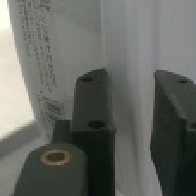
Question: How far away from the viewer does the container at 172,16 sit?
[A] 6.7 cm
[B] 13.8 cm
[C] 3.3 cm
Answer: B

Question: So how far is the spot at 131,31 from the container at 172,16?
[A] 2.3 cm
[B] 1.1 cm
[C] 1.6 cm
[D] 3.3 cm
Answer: D

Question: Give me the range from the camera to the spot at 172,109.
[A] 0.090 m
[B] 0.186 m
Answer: A

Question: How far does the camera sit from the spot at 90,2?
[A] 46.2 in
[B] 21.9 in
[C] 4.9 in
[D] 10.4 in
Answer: C

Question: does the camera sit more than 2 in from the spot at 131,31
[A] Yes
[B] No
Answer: A

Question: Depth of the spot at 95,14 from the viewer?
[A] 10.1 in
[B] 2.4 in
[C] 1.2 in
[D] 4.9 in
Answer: D

